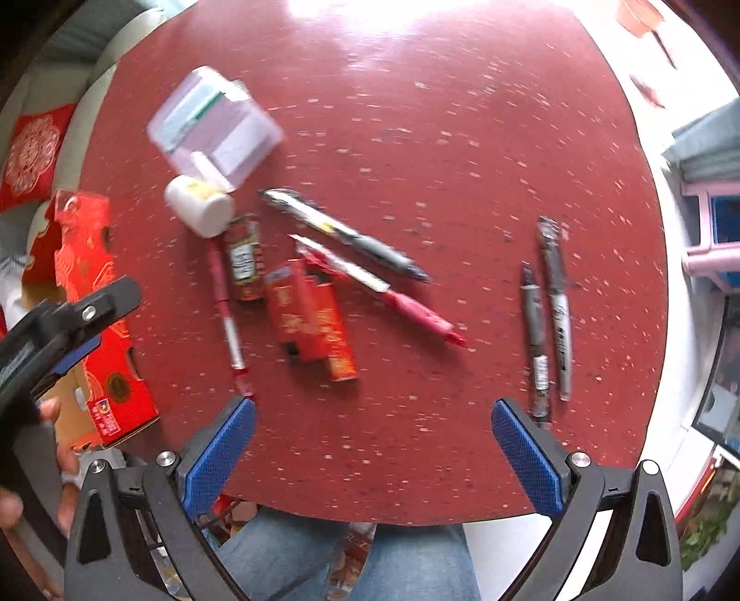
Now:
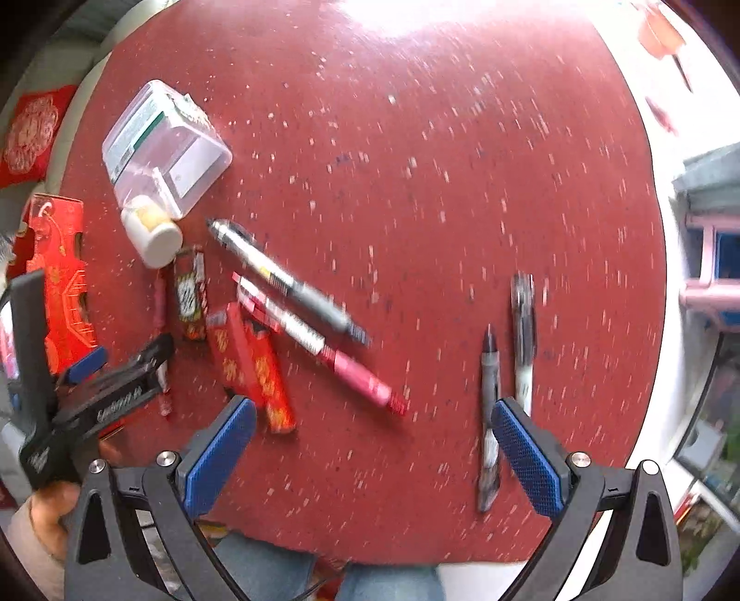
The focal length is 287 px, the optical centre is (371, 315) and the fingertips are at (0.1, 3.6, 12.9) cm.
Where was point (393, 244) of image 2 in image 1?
[437, 199]
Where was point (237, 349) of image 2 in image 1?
[301, 300]
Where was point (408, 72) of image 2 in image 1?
[429, 63]
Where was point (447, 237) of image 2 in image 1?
[480, 192]
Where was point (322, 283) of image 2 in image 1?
[379, 234]
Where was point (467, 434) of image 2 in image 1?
[519, 363]
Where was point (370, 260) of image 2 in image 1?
[419, 212]
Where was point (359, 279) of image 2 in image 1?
[412, 228]
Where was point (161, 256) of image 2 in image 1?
[214, 225]
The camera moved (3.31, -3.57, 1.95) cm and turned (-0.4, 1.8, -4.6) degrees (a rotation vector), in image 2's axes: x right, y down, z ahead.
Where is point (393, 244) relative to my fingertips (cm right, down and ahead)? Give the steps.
In image 1: (437, 199)
Lens distortion: too large to triangulate
Estimated depth ≈ 15.9 cm
Right of the camera = (x - centre x) · depth / focal length = (393 - 371) · 15.9 / 287 = 1.2 cm
Down from the camera = (y - centre y) · depth / focal length = (244 - 315) · 15.9 / 287 = -3.9 cm
From the fingertips = (right, down, depth) - fingertips = (1.2, -3.9, 15.9) - (0.1, 3.6, 12.9) = (1.1, -7.5, 3.0) cm
Between the fingers? no
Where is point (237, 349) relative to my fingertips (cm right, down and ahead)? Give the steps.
In image 1: (301, 300)
Lens distortion: too large to triangulate
Estimated depth ≈ 17.0 cm
Right of the camera ≈ -8.7 cm
Down from the camera ≈ 2.2 cm
From the fingertips = (right, down, depth) - fingertips = (-8.7, 2.2, 17.0) - (0.1, 3.6, 12.9) = (-8.8, -1.4, 4.1) cm
Between the fingers? no
